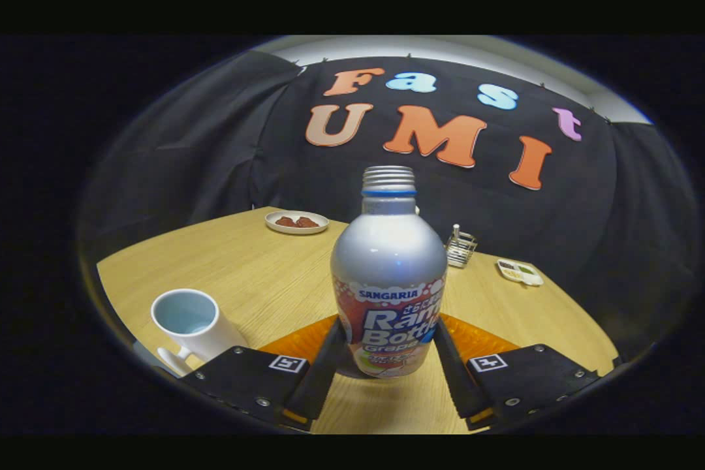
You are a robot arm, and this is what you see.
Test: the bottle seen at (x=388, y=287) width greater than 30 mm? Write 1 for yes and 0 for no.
1
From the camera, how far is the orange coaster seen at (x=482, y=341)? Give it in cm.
Its depth is about 9.5 cm.
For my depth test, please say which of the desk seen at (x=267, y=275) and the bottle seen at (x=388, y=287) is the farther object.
The desk is further.
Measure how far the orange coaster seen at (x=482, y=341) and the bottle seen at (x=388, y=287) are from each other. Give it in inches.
Close to 2.7 in.
